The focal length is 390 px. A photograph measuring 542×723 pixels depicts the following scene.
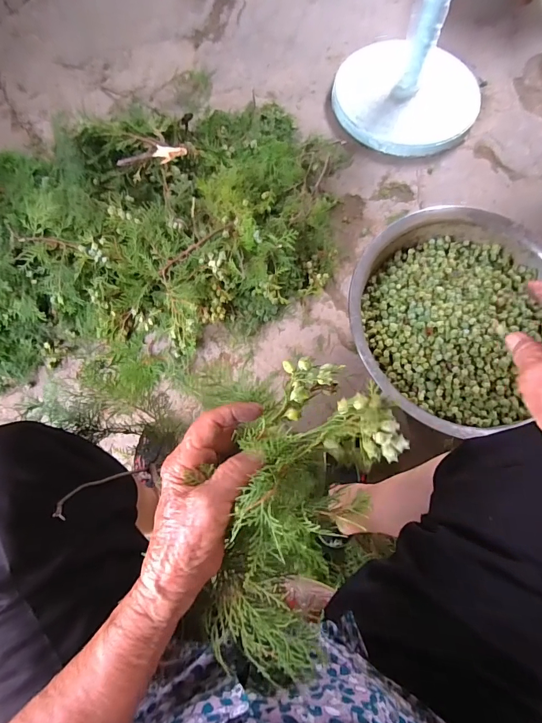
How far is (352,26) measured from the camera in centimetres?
120.0

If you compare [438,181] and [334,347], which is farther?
[438,181]

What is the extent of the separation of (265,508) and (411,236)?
0.740 m

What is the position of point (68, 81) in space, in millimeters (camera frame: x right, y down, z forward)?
(-559, -775, 1066)

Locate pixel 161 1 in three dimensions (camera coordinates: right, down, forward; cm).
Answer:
(-32.7, -108.0, 115.7)

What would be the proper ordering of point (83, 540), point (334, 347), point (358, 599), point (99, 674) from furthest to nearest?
point (334, 347)
point (358, 599)
point (83, 540)
point (99, 674)

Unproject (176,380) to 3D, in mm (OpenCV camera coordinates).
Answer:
(-200, 39, 818)

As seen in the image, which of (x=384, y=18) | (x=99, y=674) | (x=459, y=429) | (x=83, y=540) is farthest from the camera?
(x=384, y=18)

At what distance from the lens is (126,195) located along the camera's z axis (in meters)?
0.798

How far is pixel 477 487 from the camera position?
0.404 metres

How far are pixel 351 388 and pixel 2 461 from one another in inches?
25.68

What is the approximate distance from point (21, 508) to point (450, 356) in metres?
0.667

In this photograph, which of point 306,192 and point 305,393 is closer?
point 305,393

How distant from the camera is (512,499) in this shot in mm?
375

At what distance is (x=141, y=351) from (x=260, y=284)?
29.5cm

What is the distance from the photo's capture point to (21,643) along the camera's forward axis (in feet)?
1.004

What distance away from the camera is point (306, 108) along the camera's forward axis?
1.068 m

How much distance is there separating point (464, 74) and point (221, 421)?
125.5 cm

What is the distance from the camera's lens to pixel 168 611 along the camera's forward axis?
251 mm

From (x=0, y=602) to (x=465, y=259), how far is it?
2.942 ft

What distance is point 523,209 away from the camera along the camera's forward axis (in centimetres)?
98.3

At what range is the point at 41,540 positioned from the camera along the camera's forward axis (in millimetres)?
328

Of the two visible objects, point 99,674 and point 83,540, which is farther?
point 83,540
